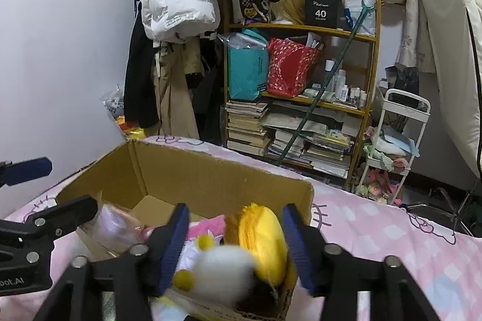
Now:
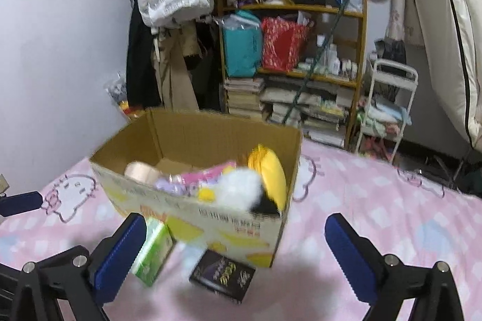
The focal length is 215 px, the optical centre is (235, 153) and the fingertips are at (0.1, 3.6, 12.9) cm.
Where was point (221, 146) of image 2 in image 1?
[212, 193]
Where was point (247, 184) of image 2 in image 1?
[233, 272]
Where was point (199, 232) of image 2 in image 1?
[178, 304]
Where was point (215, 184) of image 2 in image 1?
[194, 264]
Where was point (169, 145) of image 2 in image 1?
[154, 183]
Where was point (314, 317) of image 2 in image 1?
out of view
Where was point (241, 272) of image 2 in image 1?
out of view
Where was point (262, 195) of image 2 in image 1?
[251, 285]
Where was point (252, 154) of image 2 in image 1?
[244, 216]
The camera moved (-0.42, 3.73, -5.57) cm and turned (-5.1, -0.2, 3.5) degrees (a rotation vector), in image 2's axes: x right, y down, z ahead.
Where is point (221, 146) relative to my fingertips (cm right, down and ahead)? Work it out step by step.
Same point in image 1: (212, 193)
Lens distortion: small
Corrected for the turn = (212, 193) rotated by (5.1, 0.2, -3.5) degrees = (215, 175)
Shift in y = 175 - 146 = 29 px
Pixels from centre = 175 - 153 = 22 px
Depth = (focal length * move down - pixels from centre * move ahead) / shift = (215 * 3.73 - 22 * (-5.57)) / 29 = (801.95 - (-122.54)) / 29 = 924.49 / 29 = 31.9 cm
Right of the camera = (x - centre x) * depth / focal length = (221 - 235) * 31.9 / 215 = -2.1 cm
Down from the camera = (y - centre y) * depth / focal length = (146 - 153) * 31.9 / 215 = -1.0 cm
From the fingertips = (right, down, depth) - fingertips = (-2.1, -1.0, 31.9) - (0.1, 3.6, 12.9) = (-2.2, -4.6, 19.0) cm
Between the fingers? no
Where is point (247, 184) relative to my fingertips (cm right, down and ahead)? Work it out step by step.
Same point in image 1: (233, 272)
Lens distortion: too large to triangulate
Depth by eye ~ 18.1 cm
Right of the camera = (x - centre x) * depth / focal length = (247 - 235) * 18.1 / 215 = 1.0 cm
Down from the camera = (y - centre y) * depth / focal length = (184 - 153) * 18.1 / 215 = 2.6 cm
From the fingertips = (right, down, depth) - fingertips = (1.0, 2.6, 18.1) - (0.1, 3.6, 12.9) = (0.9, -1.0, 5.2) cm
Between the fingers? no
